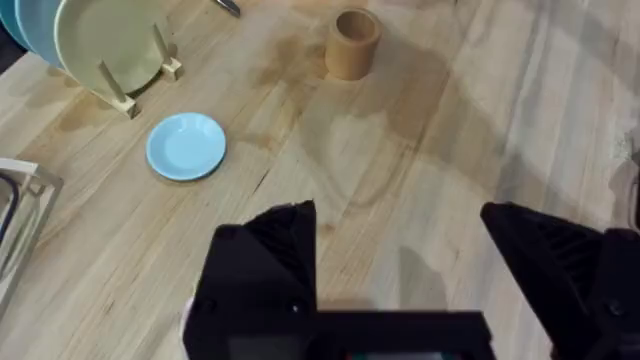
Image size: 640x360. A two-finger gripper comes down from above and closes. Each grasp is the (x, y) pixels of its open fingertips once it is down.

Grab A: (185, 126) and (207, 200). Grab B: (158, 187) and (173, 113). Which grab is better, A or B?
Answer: B

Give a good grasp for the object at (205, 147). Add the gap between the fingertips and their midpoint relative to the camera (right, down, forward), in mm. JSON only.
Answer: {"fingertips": [[145, 166], [229, 133]], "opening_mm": 90, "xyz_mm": [-133, -35, 377]}

